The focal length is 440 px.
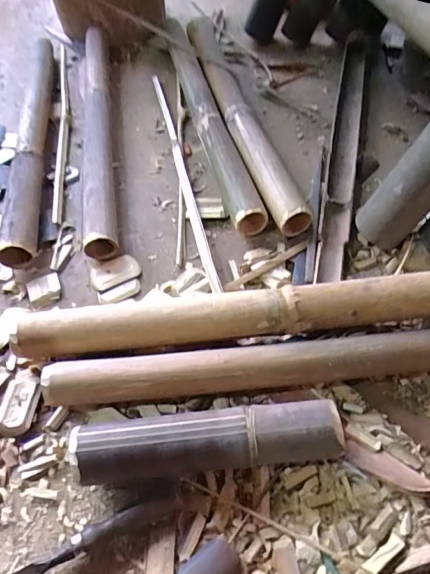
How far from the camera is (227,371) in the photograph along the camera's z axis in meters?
0.47

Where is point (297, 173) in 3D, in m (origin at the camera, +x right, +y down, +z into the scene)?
(0.131, -0.180, 0.696)

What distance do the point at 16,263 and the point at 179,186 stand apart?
10.81 inches

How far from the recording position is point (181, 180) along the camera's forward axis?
0.73 metres

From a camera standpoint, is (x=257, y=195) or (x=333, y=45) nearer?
(x=257, y=195)

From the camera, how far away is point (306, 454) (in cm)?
43.4

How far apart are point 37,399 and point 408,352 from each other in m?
0.42

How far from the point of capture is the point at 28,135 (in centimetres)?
74.9

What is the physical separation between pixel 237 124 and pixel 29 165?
34.4cm

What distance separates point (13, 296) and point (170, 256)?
0.744ft

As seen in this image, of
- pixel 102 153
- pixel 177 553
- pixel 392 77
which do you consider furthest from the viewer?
pixel 392 77

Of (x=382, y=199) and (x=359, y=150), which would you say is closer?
(x=382, y=199)

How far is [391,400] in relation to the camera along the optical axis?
49.6 cm

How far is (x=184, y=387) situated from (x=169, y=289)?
16.9cm

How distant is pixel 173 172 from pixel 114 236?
18.7 cm

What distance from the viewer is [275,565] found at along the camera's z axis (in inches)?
16.17

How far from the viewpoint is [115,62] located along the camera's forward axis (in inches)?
39.56

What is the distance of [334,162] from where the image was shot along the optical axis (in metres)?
0.69

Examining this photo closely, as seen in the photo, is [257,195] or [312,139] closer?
[257,195]

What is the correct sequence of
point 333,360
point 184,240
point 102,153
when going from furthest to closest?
point 102,153 → point 184,240 → point 333,360

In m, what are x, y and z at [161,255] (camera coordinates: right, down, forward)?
(-0.079, -0.047, 0.651)

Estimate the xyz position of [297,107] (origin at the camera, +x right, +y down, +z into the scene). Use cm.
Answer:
(15.4, -33.6, 81.7)

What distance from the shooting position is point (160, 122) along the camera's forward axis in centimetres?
80.3
